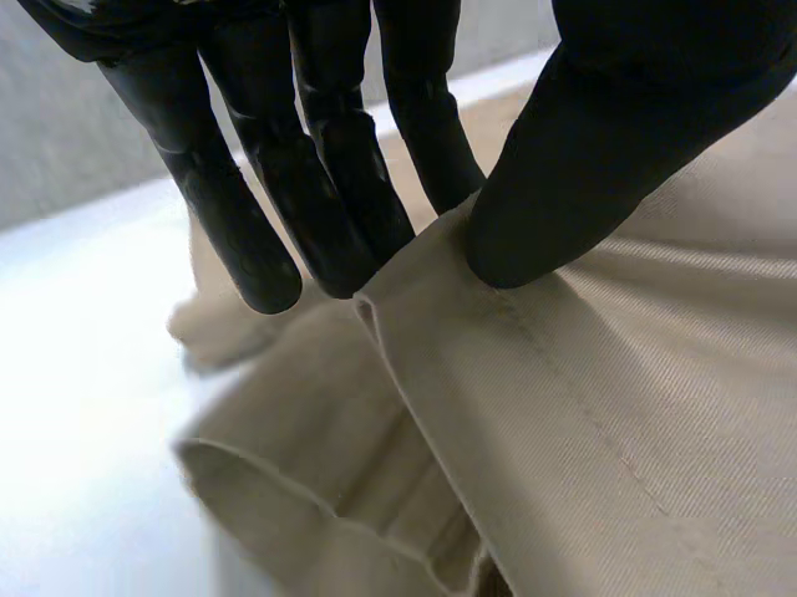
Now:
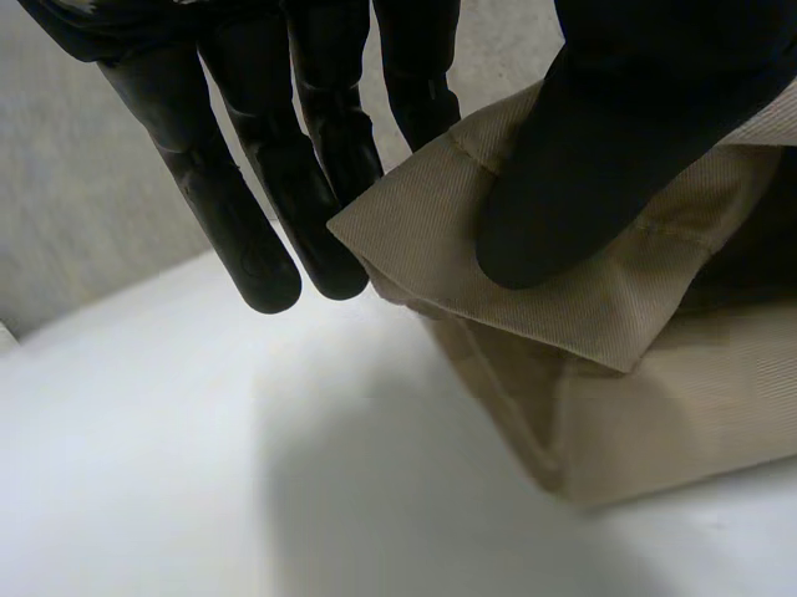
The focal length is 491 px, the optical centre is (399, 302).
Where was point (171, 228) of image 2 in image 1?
[12, 186]
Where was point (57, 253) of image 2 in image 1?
out of view
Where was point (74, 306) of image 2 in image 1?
out of view
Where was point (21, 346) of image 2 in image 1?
out of view
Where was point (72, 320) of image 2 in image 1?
out of view
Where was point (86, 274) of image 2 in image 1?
out of view
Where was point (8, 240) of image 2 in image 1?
out of view
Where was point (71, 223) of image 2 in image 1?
out of view
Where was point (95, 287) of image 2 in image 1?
out of view
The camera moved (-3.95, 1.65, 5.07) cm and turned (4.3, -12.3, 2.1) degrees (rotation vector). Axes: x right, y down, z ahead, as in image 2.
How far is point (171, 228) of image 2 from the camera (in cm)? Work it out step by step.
Match in image 1: (12, 186)
Lens distortion: small
Without the rotation = (12, 186) rotated by (-4.3, 12.3, -2.1) degrees = (161, 247)
Shift in y = 247 - 228 = 19 px
Pixels from centre = 247 - 302 = -55 px
Depth = (focal length · move down - pixels from centre · move ahead) / shift = (491 · 1.65 - (-55) · 5.07) / 19 = (810.15 - (-278.85)) / 19 = 1089 / 19 = 57.3 cm
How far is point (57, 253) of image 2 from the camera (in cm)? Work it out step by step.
Match in image 1: out of view, so can't triangulate
Depth ≈ 56.2 cm
